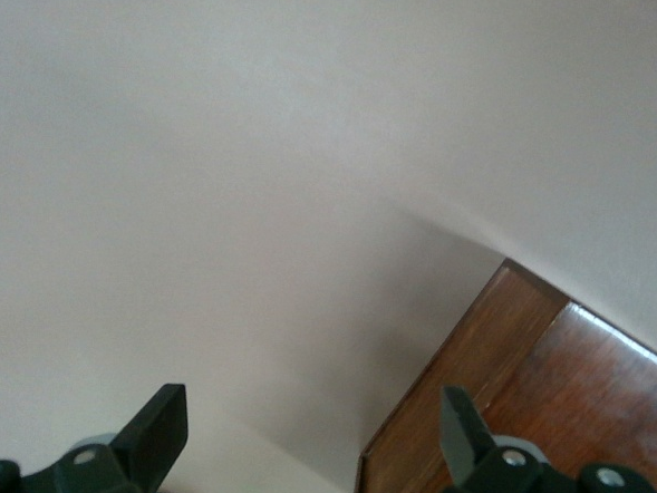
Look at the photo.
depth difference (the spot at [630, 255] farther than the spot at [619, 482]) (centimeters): 42.9
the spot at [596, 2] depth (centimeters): 49.1
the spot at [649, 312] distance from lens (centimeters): 52.6
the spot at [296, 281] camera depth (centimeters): 59.2
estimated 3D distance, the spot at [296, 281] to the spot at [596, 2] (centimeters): 49.8
